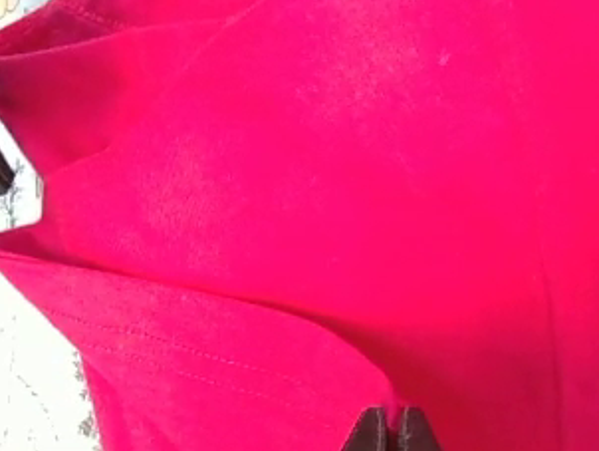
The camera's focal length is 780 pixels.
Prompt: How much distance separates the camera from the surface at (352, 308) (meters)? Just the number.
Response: 0.184

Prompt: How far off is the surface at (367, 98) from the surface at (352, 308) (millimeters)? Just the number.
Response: 50

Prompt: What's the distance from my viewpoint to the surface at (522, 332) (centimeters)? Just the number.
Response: 16.4

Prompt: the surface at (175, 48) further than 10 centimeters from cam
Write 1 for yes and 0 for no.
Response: 1

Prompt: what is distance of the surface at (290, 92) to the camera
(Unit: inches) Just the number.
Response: 7.8

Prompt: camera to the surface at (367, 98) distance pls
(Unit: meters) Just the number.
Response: 0.189

